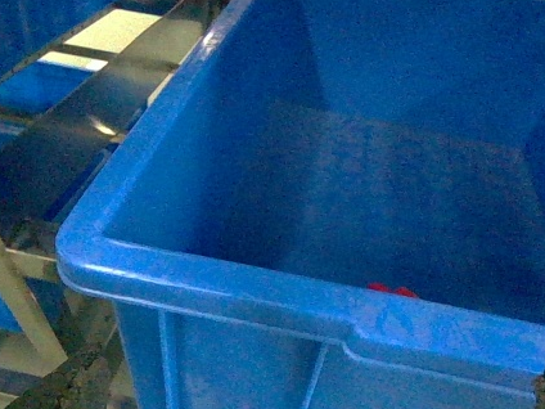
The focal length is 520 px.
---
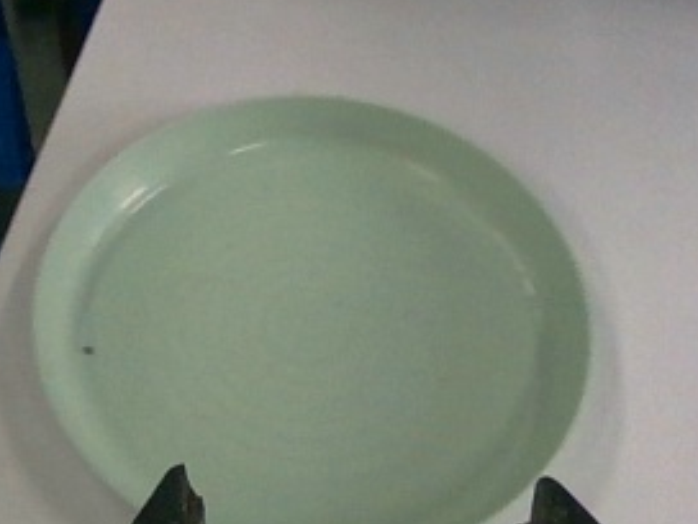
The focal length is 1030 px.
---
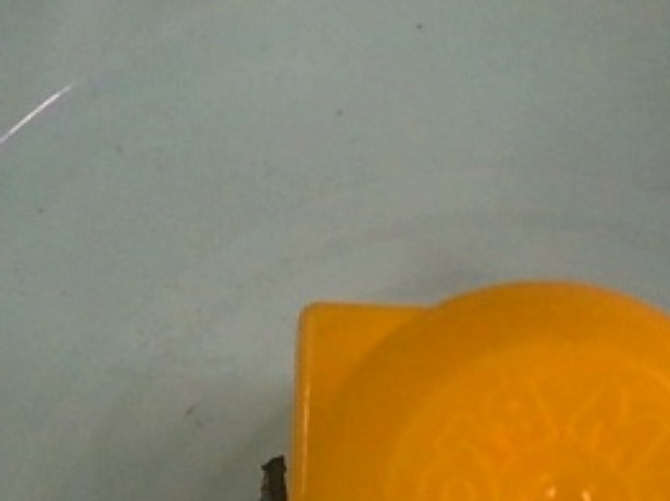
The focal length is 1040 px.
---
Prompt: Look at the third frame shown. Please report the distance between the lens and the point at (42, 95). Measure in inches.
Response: 4.6

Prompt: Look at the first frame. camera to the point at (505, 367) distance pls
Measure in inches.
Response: 6.6

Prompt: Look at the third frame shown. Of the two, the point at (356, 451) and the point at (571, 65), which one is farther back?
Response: point at (571, 65)

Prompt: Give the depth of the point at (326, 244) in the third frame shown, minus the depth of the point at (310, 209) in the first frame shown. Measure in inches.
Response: -15.7

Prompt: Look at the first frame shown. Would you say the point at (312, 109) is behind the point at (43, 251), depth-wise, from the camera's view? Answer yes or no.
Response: yes

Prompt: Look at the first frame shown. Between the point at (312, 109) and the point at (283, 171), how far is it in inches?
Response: 5.3

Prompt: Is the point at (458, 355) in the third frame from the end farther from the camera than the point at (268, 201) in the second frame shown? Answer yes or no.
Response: no

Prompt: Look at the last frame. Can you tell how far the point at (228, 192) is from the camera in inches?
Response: 4.5

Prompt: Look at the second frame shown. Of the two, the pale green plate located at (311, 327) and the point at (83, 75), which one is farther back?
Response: point at (83, 75)

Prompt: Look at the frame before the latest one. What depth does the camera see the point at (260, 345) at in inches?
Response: 13.4

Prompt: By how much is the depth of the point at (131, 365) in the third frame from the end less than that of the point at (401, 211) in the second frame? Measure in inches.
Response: 4.7

